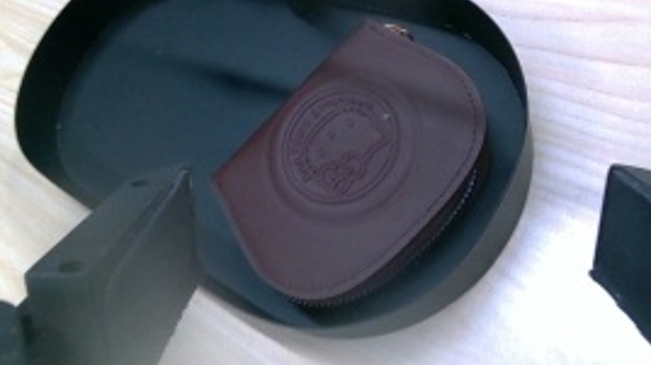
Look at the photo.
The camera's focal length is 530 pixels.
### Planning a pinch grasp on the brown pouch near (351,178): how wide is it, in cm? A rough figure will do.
11 centimetres, roughly.

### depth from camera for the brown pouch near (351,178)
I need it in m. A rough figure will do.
It's about 0.20 metres away.

